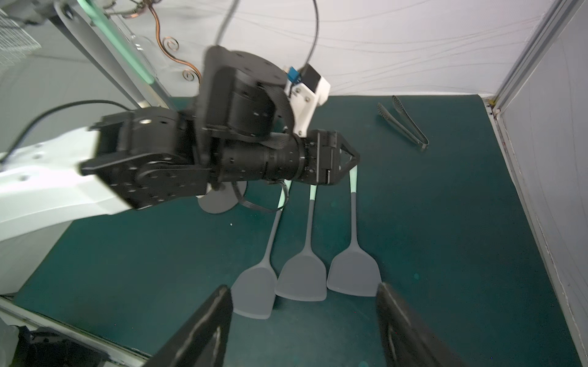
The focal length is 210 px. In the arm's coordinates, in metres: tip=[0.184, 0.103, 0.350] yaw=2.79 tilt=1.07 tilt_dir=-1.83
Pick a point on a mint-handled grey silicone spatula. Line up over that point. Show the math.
Mint-handled grey silicone spatula: at (303, 276)
Where the gripper would land: (333, 322)
Offset right in the picture ≈ -0.051 m
Offset up in the picture ≈ 0.070 m
Picture right, in the arm's axes = (cos(yaw), sin(yaw)) = (cos(2.79), sin(2.79)) = (-0.939, 0.344)
Picture up, in the arm's axes = (-sin(yaw), cos(yaw)) = (-0.344, -0.939)
Move = offset right × picture right + offset up × picture up = -0.051 × (-0.939, 0.344) + 0.070 × (-0.344, -0.939) = (0.024, -0.083) m
Target = tip + move = (0.184, 0.103) + (0.024, -0.083) = (0.208, 0.020) m
Distance to move = √(0.024² + (-0.083)²) = 0.086 m
Already lined up (within 0.02 m)? 0.086 ≥ 0.02, so no
